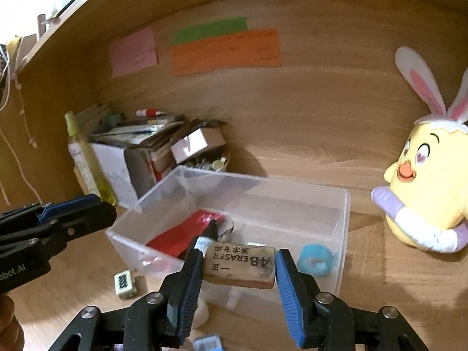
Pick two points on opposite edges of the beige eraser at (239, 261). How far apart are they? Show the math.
Physical span ≈ 2.3 cm
Edge pixels: (237, 286), (241, 244)
Span in the image = sqrt((241 - 237)^2 + (286 - 244)^2) = 42 px
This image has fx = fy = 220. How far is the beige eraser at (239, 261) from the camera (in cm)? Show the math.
Depth = focal length * physical span / span in the image = 220 * 2.3 / 42 = 12.0 cm
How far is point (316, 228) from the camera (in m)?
0.298
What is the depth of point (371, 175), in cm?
34.3
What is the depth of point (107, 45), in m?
0.363
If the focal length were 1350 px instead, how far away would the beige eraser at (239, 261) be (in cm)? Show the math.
Depth = focal length * physical span / span in the image = 1350 * 2.3 / 42 = 73.9 cm
